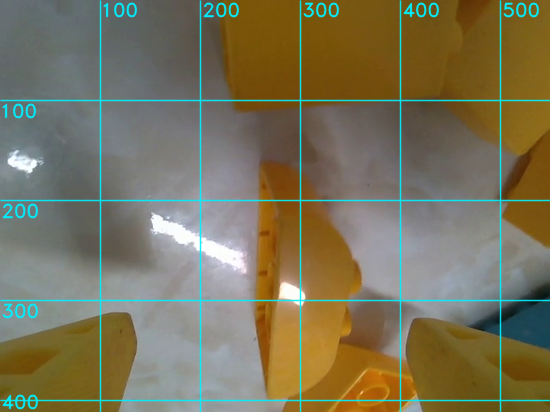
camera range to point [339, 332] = 8.9 centimetres
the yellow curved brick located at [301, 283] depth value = 7.8 centimetres
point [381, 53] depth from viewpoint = 5.6 centimetres
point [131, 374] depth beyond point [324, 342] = 4.1 centimetres
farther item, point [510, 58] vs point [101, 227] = point [101, 227]
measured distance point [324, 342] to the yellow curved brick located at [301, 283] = 2.3 centimetres
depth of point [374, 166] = 10.3 centimetres
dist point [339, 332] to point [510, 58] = 7.8 centimetres
